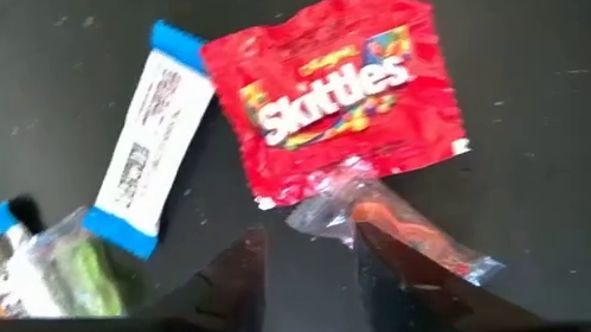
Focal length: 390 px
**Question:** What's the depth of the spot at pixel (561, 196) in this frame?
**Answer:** 15.0 centimeters

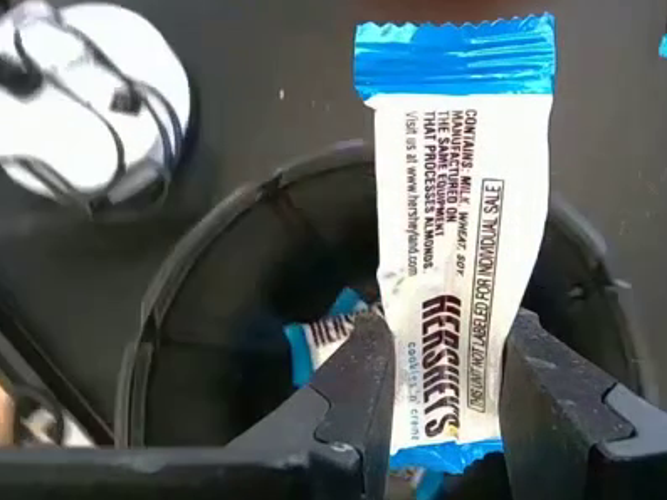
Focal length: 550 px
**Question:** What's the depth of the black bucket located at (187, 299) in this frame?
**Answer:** 21.8 centimeters

